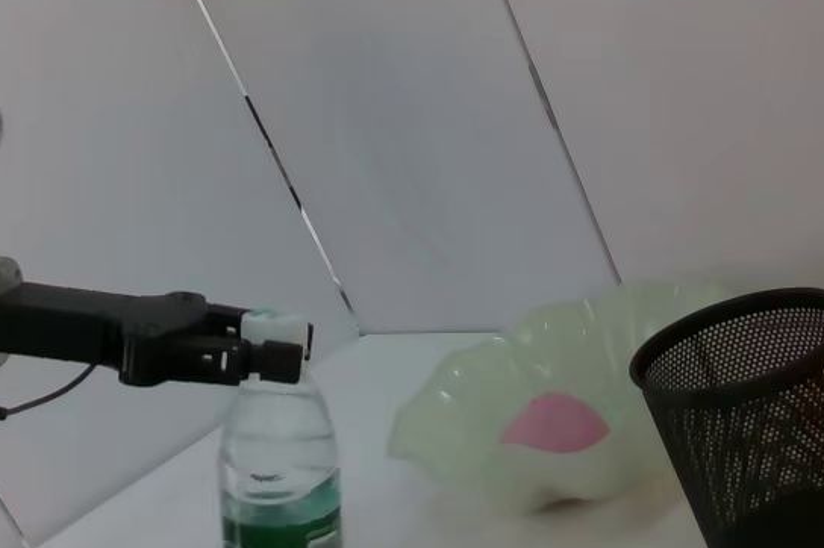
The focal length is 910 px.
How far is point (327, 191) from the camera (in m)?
0.933
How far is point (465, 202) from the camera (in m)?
0.770
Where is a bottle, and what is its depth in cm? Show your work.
Position in the image: (279, 456)
Edges: (223, 516), (338, 510)
Size in the image = √((338 - 223)² + (516 - 510)²) = 115 px
True size ≈ 5.5 cm
Distance = focal length × true size / size in the image = 910 × 5.5 / 115 = 43.5 cm
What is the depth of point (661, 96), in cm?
56.9
